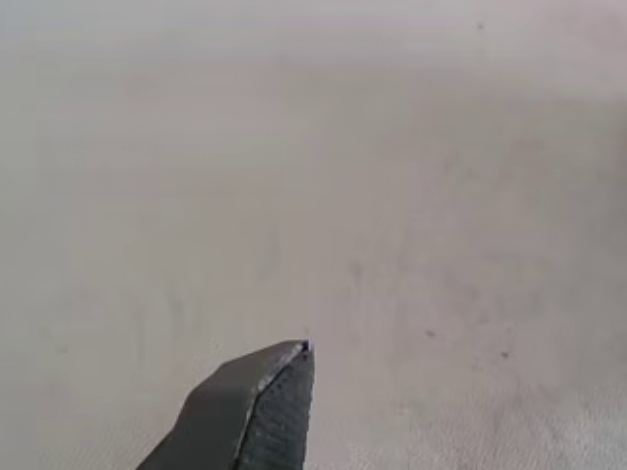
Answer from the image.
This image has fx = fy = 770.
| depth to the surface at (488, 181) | 182 mm |
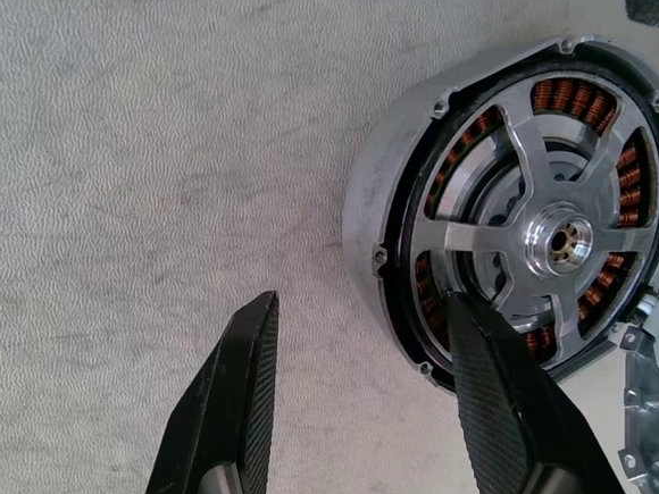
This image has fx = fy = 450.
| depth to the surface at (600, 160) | 114 mm |
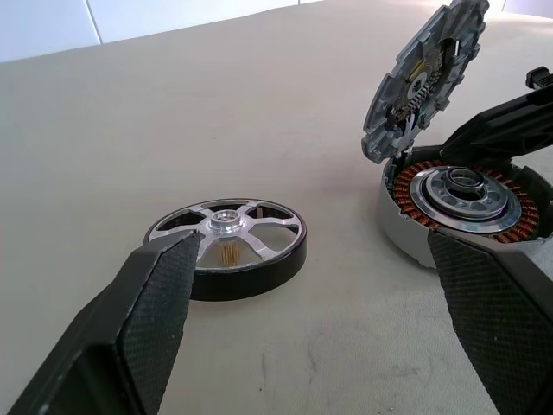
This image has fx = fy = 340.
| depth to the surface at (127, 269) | 71 mm |
